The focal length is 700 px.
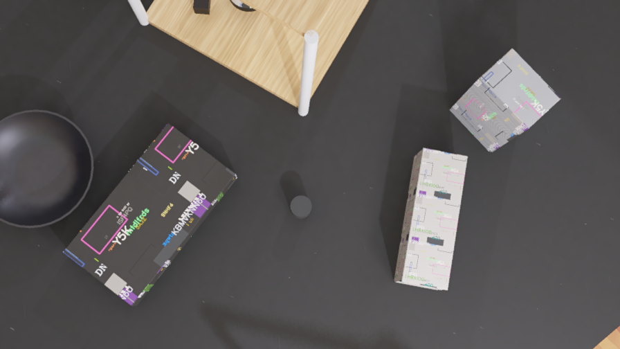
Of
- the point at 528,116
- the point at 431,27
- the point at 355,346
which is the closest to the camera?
the point at 528,116

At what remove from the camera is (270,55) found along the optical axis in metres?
1.074

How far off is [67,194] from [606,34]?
875 mm

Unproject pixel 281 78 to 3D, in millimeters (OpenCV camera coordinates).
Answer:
(-43, -147, 1069)

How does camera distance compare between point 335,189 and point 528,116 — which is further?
point 335,189

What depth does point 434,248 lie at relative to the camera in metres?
0.976

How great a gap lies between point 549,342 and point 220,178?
0.543m

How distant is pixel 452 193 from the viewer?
99.0 centimetres

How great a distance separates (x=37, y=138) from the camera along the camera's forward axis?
1.045 m

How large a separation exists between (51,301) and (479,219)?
0.647 m

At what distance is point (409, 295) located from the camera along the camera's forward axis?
1.036m

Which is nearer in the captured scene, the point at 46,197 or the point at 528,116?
the point at 528,116

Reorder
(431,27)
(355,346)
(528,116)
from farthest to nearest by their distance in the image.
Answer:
(431,27) > (355,346) > (528,116)

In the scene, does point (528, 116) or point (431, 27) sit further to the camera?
point (431, 27)

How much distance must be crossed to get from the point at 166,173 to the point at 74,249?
168 mm

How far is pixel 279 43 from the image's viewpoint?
1077 mm

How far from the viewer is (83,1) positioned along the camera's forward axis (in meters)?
1.089

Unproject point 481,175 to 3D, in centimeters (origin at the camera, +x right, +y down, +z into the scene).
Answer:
(26.4, 0.2, 106.9)

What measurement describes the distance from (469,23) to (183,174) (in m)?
0.508

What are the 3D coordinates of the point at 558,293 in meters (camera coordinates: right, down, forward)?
(0.373, 0.179, 1.044)

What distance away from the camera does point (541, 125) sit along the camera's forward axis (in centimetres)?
108.5

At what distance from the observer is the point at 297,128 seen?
1070 mm

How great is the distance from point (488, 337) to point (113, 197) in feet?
1.924
